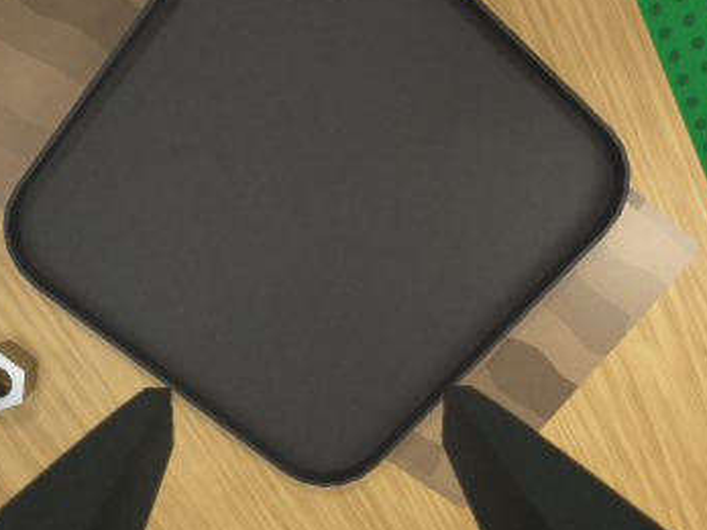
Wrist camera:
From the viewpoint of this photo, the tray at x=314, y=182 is 36.5 cm away.
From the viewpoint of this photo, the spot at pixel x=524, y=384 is 41.3 cm away.
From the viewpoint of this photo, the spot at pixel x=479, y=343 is 39.8 cm away.
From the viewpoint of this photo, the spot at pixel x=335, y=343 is 39.0 cm away.
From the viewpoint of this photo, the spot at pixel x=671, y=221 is 39.6 cm away.
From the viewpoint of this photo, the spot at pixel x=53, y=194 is 35.0 cm away.
